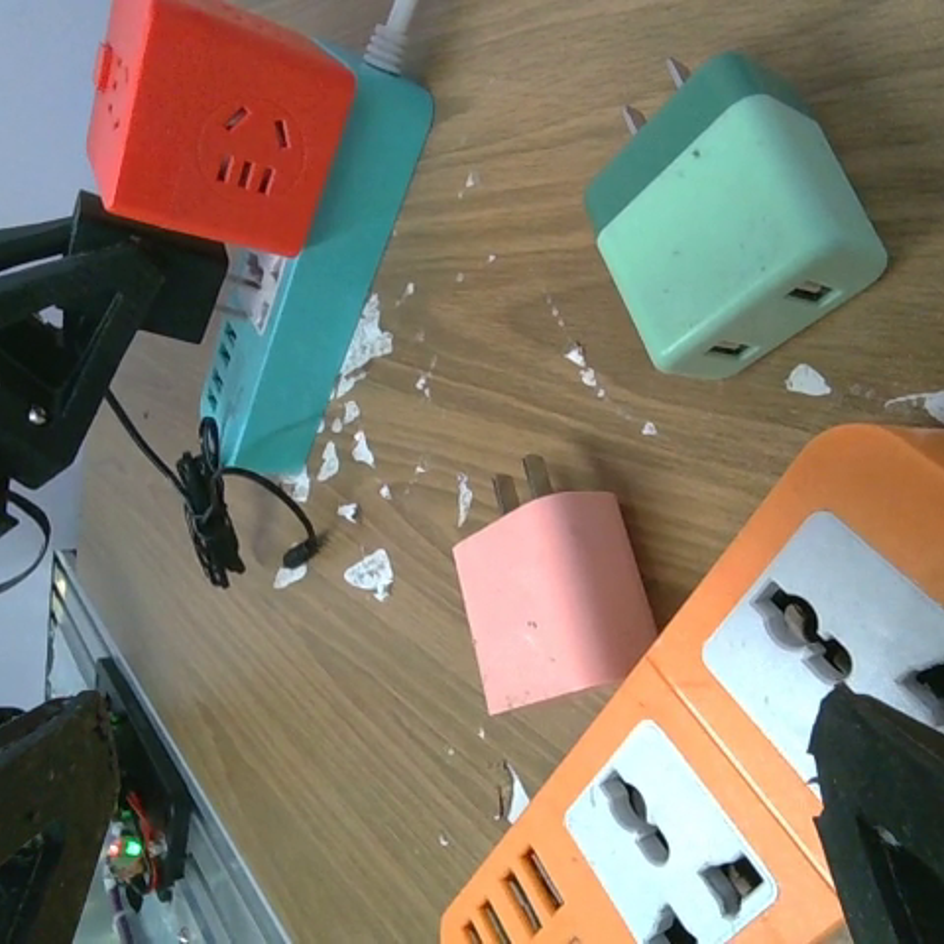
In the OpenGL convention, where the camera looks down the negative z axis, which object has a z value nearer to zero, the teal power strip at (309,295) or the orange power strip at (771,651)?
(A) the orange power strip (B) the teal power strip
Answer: (A) the orange power strip
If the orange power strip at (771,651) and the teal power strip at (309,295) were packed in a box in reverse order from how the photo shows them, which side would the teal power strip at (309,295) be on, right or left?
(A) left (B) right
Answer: (B) right
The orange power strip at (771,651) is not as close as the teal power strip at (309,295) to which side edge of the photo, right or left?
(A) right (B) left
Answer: (B) left
